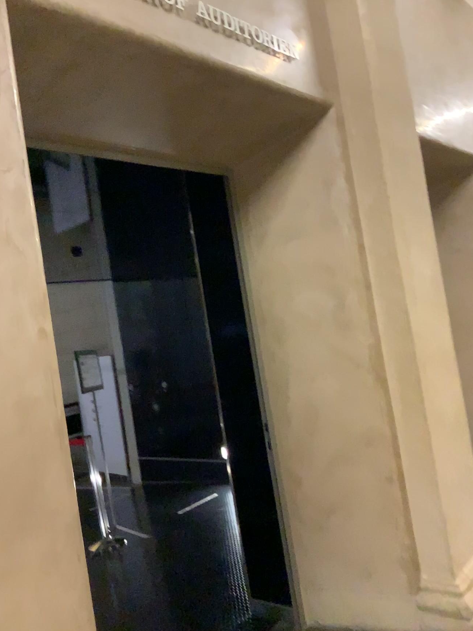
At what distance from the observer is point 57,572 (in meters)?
1.52

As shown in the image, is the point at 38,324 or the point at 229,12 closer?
the point at 38,324

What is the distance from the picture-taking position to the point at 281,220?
3145 millimetres

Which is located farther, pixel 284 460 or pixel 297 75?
pixel 284 460

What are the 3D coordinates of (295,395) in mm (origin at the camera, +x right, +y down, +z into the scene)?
(318, 432, 3163)

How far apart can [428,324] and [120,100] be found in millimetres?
1859

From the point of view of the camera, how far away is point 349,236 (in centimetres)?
301

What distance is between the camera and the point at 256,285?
323cm

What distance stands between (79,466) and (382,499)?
187 cm

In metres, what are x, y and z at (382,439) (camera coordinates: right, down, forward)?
(0.74, 0.63, 2.98)

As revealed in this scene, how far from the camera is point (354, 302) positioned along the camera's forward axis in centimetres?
301

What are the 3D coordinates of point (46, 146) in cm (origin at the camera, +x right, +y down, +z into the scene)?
(-78, -70, 236)

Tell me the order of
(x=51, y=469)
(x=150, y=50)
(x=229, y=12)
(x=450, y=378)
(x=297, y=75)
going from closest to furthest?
(x=51, y=469) → (x=150, y=50) → (x=229, y=12) → (x=297, y=75) → (x=450, y=378)

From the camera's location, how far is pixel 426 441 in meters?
2.95

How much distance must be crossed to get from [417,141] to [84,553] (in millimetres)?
3268

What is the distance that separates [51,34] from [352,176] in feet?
5.59

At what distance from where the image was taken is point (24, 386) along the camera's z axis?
4.94 ft

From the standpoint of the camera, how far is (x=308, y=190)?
306cm

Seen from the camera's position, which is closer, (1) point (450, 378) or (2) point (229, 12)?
(2) point (229, 12)

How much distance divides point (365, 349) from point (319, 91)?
133cm

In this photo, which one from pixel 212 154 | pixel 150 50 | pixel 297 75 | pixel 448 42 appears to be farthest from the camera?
pixel 448 42

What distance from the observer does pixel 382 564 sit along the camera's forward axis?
301 cm

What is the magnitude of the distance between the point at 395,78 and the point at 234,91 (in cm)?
114
